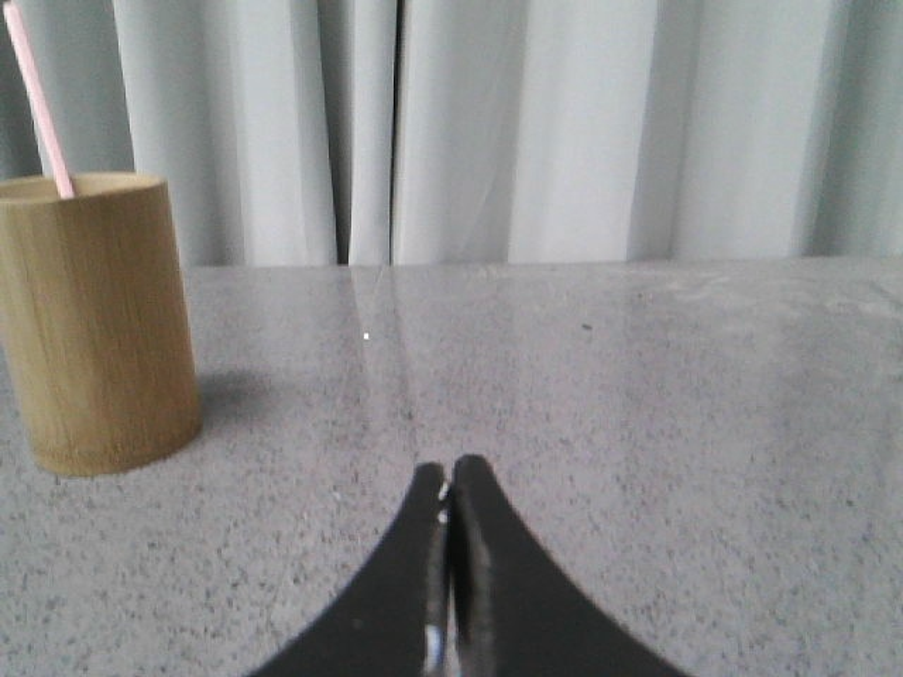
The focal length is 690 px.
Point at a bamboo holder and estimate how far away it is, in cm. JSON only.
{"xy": [92, 302], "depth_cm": 29.9}
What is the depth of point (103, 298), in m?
0.301
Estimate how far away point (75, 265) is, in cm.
29.3
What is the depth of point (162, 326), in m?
0.326
